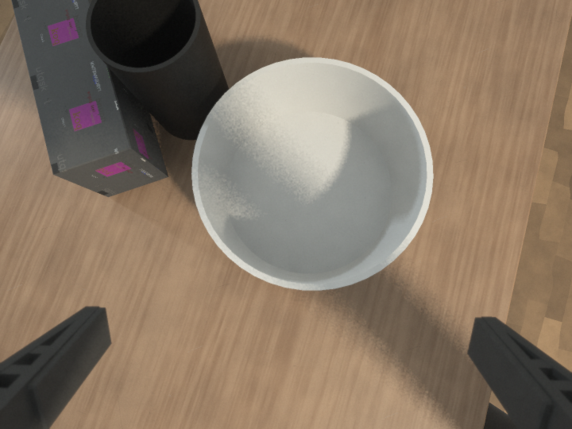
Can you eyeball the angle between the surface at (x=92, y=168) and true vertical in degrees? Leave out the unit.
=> 0
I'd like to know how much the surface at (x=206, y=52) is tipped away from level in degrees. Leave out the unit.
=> 90
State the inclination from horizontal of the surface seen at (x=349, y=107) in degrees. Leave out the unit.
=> 81
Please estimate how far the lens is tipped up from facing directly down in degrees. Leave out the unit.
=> 9
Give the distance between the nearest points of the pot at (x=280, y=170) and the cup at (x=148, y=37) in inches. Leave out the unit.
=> 0.6
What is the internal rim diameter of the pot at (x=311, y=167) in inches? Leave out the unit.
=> 6.2
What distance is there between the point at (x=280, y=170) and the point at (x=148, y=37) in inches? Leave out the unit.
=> 5.7
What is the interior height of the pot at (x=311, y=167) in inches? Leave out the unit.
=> 2.6
